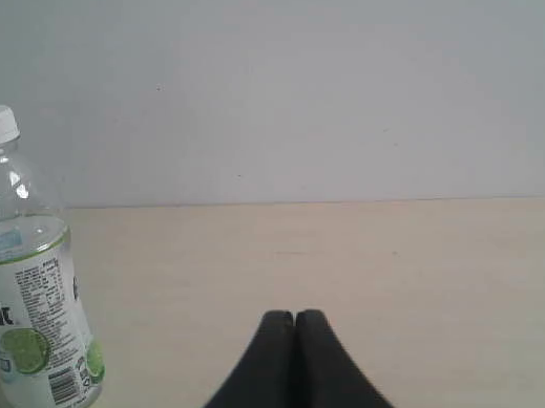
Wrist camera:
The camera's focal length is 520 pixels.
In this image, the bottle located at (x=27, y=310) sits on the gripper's left.
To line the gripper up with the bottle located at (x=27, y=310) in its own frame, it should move 16.2 cm to the left and 10.1 cm down.
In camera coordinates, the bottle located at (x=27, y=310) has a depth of 32.4 cm.
